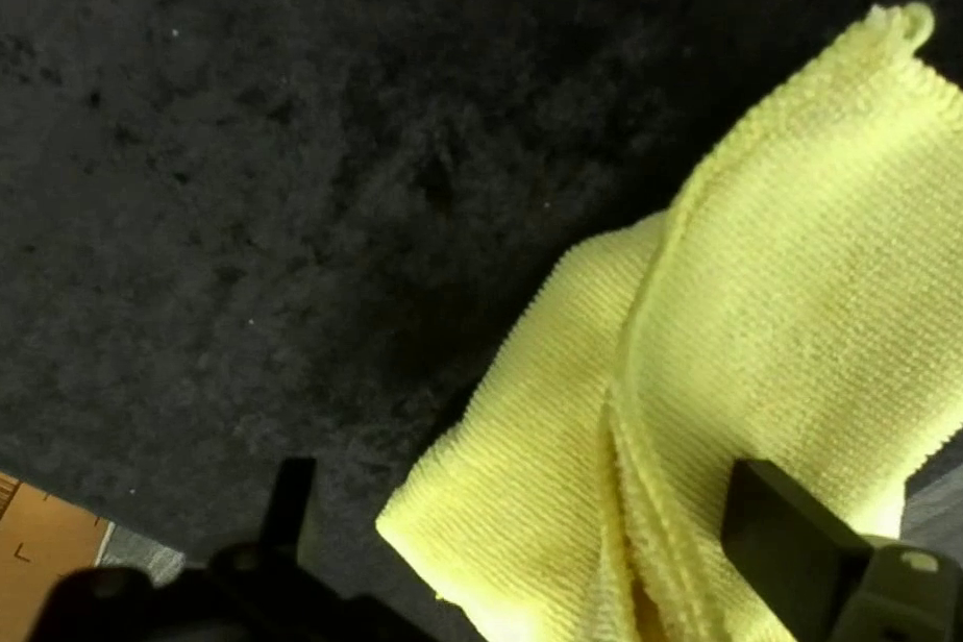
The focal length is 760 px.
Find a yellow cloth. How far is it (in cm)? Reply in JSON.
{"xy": [796, 324], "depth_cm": 15.1}
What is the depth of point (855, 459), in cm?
15.3
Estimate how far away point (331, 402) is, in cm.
21.1
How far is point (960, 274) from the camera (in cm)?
14.1
